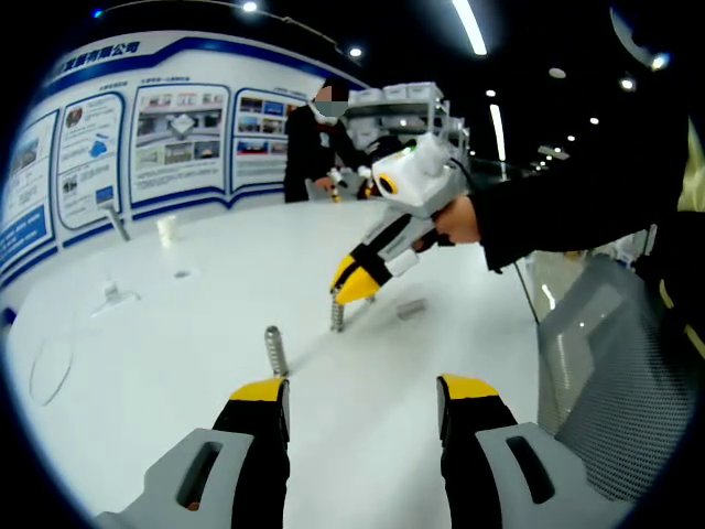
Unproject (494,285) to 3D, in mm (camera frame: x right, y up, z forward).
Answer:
(276, -32, 417)

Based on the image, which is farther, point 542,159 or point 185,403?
point 542,159

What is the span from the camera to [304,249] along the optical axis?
1.777 ft

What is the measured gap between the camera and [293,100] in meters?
2.05

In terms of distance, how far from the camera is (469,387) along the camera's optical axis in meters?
0.09

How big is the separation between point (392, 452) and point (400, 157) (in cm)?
26.8

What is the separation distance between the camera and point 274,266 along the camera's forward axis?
44.8cm

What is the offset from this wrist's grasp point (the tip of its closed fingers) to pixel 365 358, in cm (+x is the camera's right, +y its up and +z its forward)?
(0.4, -3.7, 12.5)

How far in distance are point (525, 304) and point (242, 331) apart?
46.4cm

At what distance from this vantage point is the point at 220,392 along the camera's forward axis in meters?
0.17

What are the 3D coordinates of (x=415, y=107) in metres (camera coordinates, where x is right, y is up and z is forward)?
(0.612, 1.729, 1.994)

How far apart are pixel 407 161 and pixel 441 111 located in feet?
8.75

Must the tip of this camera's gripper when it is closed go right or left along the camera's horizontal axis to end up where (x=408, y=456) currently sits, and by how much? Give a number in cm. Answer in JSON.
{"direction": "right", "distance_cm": 3.5}

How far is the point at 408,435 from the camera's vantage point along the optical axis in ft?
0.50

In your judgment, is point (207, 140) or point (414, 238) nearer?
point (414, 238)

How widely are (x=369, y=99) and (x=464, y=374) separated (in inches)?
111.91

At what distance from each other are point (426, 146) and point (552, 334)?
32.5cm

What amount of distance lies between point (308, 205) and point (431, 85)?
1886 mm

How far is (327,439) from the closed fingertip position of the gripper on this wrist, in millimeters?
87

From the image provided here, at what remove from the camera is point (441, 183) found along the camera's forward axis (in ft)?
0.70

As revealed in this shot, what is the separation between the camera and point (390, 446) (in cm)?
14.5

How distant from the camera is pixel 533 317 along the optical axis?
12.22 inches

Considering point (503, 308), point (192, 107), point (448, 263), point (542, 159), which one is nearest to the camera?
point (503, 308)

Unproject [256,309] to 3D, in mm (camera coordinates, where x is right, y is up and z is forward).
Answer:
(-145, -56, 307)

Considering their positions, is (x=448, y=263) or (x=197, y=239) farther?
(x=197, y=239)

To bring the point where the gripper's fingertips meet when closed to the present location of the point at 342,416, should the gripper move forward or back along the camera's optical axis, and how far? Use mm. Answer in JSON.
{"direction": "forward", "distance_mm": 56}

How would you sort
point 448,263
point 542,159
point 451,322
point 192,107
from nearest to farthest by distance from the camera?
1. point 451,322
2. point 448,263
3. point 192,107
4. point 542,159
